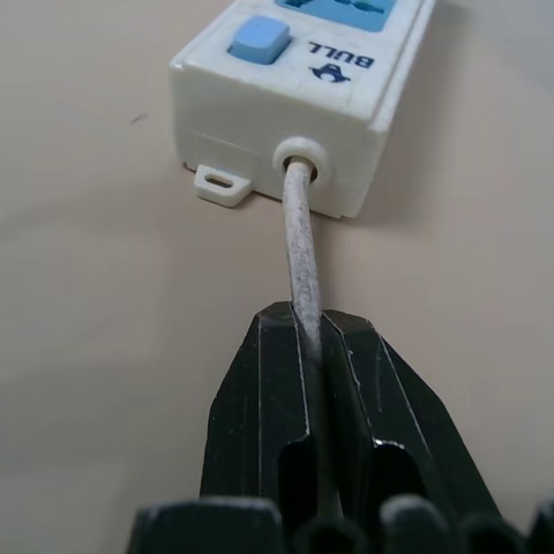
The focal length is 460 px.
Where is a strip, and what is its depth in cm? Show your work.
Position in the image: (300, 81)
Opposite edges: (173, 109), (396, 109)
Apparent size = 396 - 173 = 223 px
Real size ≈ 6.2 cm
Depth = focal length × real size / apparent size = 460 × 6.2 / 223 = 12.8 cm
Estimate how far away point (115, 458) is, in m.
0.10
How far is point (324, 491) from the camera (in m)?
0.07
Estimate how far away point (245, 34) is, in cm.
11.7
